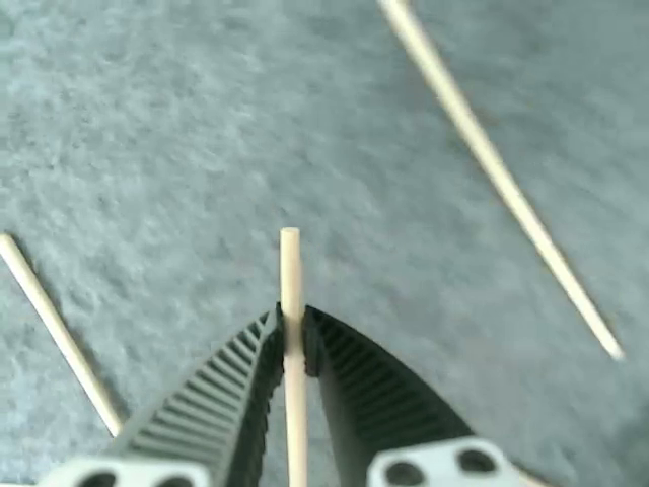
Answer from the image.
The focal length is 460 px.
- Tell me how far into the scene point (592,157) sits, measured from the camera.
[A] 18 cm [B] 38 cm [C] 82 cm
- A
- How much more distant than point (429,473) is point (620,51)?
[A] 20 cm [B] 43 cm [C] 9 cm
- C
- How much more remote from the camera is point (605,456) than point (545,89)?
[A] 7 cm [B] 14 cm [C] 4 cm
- A
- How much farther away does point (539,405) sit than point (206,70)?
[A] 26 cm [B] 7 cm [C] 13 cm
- B
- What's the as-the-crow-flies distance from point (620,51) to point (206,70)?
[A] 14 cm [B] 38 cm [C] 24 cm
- A
